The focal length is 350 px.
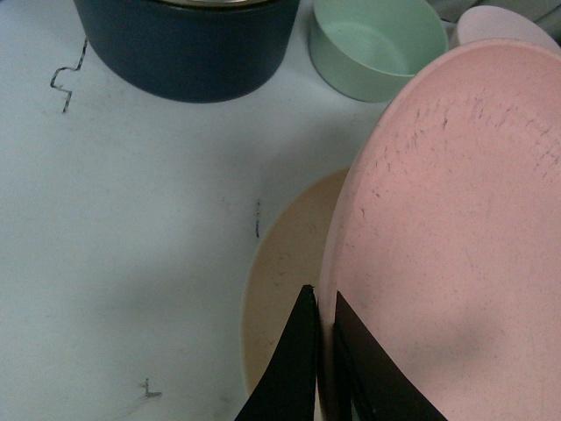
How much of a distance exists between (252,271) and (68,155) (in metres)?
0.140

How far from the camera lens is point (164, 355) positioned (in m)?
0.191

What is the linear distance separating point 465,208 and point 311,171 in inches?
5.16

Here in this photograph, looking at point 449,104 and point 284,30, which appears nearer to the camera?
point 449,104

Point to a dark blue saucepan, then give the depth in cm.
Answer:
[184, 48], 21.0 cm

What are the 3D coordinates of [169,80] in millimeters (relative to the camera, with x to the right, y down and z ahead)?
(-76, -93, 238)

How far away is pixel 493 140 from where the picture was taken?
0.520 ft

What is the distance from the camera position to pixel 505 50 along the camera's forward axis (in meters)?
0.136

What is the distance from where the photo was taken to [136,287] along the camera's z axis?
7.92 inches

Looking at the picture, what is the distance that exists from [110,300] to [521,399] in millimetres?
205

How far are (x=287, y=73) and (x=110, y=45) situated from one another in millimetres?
136

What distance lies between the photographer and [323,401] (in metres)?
0.081

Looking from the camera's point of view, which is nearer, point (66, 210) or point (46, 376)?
point (46, 376)

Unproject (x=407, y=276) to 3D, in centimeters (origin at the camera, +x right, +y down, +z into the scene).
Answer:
(4.7, 2.3, 12.9)

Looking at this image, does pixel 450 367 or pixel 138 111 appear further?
pixel 138 111

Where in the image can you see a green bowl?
[379, 46]

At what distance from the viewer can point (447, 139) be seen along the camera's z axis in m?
0.146

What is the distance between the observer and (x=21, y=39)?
0.251 m

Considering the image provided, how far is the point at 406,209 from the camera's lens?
0.133 metres
